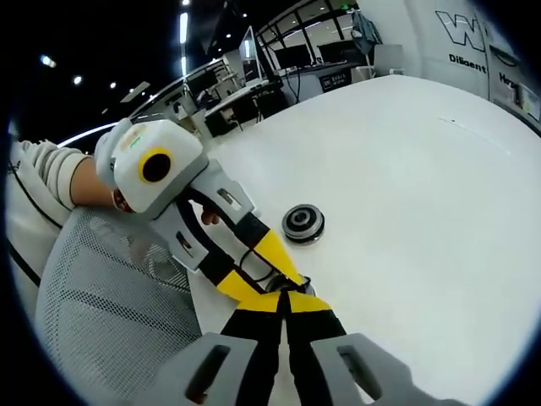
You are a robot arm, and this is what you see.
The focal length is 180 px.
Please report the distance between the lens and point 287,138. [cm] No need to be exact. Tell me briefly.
The camera sees point 287,138 at a depth of 37 centimeters.
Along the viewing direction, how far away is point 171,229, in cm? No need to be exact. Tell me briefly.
Along the camera's viewing axis, point 171,229 is 13 centimeters out.
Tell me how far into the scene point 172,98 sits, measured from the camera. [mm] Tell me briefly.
Looking through the camera, point 172,98 is about 3917 millimeters away.
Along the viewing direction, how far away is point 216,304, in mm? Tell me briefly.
The range from the camera to point 216,304 is 164 millimeters.
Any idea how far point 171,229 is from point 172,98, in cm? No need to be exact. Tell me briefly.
Straight-line distance, point 171,229 to point 172,98: 589 centimeters.
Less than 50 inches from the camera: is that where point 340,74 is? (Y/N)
N.
